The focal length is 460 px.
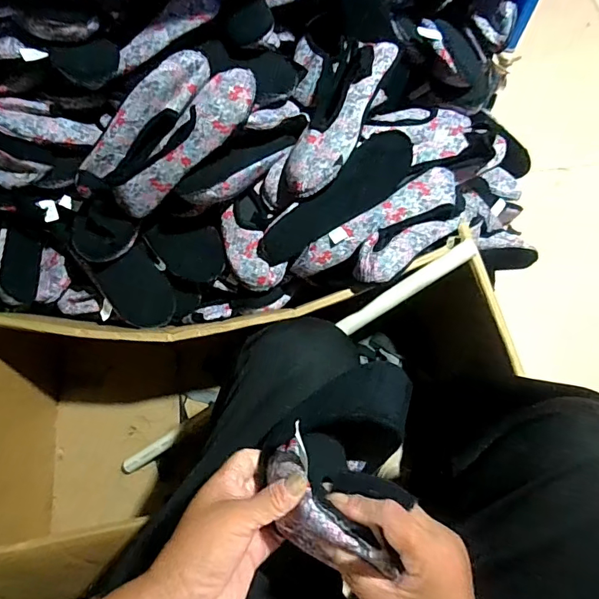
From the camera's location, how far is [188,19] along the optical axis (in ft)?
2.15

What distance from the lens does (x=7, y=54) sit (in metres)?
0.61

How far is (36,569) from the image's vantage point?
543 mm

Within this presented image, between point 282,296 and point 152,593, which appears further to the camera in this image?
point 282,296

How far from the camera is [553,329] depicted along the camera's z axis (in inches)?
59.07

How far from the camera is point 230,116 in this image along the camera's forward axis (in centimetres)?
60.9

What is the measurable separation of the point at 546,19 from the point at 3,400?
1.71 metres

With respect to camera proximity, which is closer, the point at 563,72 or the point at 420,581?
the point at 420,581

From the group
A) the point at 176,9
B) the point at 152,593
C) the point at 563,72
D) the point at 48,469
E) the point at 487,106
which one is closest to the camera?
the point at 152,593

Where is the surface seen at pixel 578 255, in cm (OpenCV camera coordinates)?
(85.2, -13.7, 144.7)

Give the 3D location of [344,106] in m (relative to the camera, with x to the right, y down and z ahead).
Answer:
(0.061, -0.270, 0.638)

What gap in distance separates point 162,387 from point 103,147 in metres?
0.42

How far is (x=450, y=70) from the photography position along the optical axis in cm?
71.8

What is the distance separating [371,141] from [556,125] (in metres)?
1.09

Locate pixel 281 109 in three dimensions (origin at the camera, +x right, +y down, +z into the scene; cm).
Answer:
(-2.8, -28.5, 67.9)

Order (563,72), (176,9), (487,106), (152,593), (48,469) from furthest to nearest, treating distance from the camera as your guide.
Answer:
1. (563,72)
2. (487,106)
3. (48,469)
4. (176,9)
5. (152,593)

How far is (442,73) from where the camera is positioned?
0.74 meters

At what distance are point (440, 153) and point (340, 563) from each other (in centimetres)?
59.7

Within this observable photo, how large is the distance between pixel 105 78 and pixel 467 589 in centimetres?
69.7

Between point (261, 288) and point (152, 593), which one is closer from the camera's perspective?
point (152, 593)

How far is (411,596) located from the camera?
11.34 inches

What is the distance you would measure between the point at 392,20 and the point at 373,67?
0.470 ft

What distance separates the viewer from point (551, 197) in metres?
1.50
